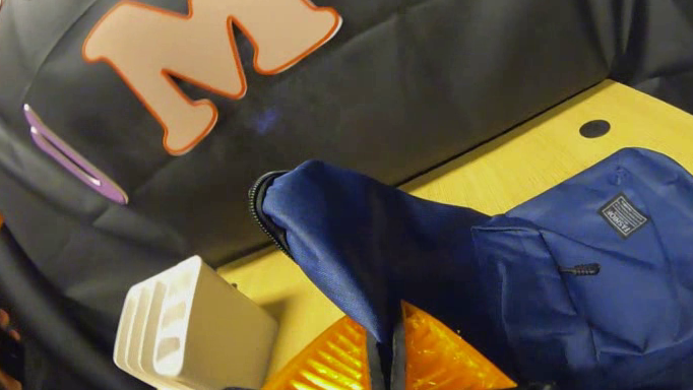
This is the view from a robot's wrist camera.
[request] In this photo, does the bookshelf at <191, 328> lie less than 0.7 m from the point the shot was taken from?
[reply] yes
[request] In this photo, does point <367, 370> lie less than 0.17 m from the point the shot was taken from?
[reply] yes
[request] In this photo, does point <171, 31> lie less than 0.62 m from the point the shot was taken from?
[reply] yes
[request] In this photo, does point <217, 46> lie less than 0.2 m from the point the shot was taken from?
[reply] no
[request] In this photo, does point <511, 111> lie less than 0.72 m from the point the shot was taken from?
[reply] yes
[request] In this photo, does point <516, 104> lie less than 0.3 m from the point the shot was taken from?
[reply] no
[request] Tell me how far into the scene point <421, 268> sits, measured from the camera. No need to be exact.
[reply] 0.19 m
